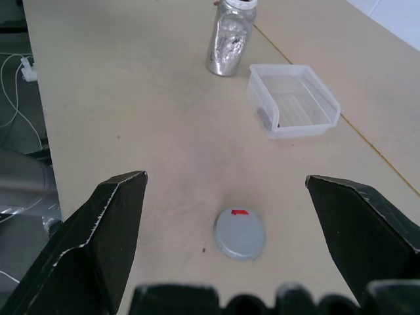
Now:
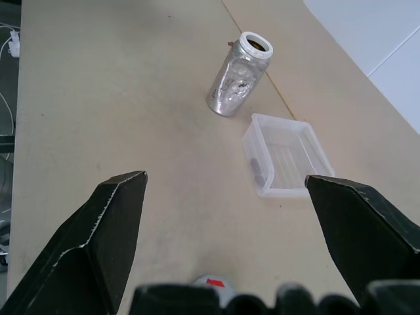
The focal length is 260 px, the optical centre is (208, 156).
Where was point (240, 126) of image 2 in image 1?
[242, 83]
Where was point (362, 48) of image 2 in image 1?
out of view
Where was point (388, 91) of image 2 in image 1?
[394, 26]
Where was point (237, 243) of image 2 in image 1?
[255, 180]
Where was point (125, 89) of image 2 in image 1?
[129, 68]
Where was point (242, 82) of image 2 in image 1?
[234, 38]
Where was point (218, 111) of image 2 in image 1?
[219, 72]
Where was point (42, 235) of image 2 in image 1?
[82, 193]
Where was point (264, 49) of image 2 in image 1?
[248, 0]
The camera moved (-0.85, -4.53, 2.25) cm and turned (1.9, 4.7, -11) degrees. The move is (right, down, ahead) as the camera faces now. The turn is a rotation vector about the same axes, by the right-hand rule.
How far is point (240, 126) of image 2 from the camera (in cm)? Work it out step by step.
Match in image 1: (242, 83)
Lens distortion: small
Corrected for the turn = (242, 83) rotated by (-1.9, -4.7, 11) degrees = (233, 98)
Shift in y = 98 - 126 = -28 px
Pixels from centre = 98 - 156 = -58 px
Depth = (focal length * move down - pixels from centre * move ahead) / shift = (260 * (-4.53) - (-58) * 2.25) / (-28) = (-1177.8 - (-130.5)) / (-28) = -1047.3 / (-28) = 37.4 cm
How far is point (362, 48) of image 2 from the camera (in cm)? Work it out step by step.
Match in image 1: out of view, so can't triangulate
Depth: about 71.5 cm
